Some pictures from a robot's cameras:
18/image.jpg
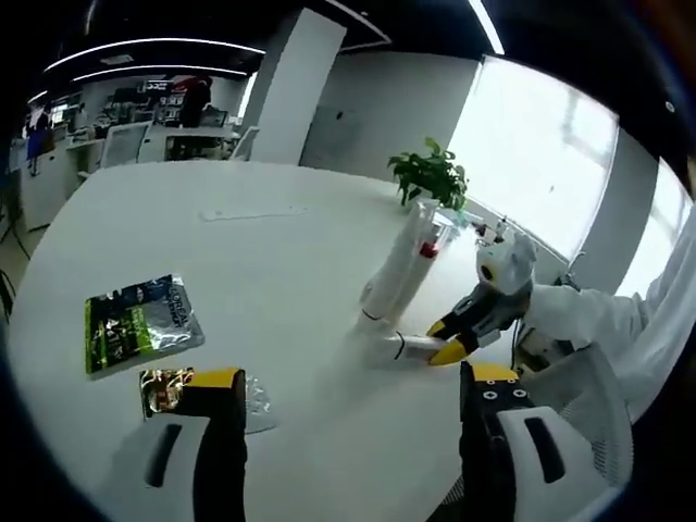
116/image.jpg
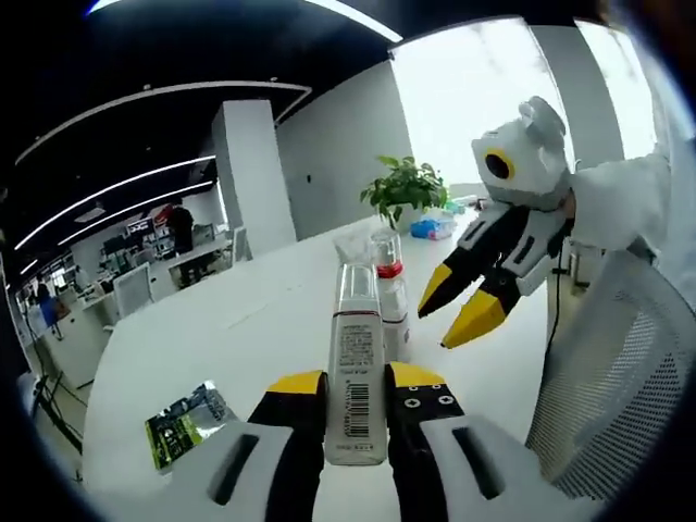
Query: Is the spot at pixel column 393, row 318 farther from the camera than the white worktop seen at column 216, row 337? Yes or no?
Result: No
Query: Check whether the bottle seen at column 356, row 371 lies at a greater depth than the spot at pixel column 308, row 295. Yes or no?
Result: No
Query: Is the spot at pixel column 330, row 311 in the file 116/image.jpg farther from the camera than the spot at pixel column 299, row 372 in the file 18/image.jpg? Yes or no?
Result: Yes
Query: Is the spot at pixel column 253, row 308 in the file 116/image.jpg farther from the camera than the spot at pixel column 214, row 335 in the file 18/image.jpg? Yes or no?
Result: Yes
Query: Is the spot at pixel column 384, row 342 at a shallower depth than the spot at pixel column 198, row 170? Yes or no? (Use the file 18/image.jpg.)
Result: Yes
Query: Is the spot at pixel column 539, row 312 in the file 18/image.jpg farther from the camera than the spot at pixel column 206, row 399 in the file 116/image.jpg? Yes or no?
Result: No
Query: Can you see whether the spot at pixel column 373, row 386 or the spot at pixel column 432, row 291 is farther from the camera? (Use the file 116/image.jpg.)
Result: The spot at pixel column 432, row 291
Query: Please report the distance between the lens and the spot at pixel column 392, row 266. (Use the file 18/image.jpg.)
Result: About 0.247 m
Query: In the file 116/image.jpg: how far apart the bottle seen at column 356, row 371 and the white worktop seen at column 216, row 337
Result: About 0.464 m
